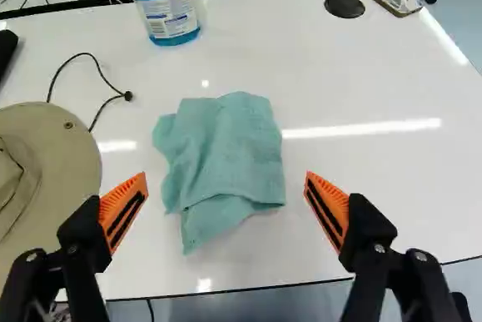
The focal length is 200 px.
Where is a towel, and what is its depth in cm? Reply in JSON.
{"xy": [224, 159], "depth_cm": 25.0}
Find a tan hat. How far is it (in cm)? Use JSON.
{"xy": [23, 185], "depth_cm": 26.2}
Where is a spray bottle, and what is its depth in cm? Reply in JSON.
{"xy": [165, 1], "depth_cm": 34.5}
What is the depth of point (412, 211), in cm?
25.9
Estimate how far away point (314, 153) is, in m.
0.30
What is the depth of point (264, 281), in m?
0.23
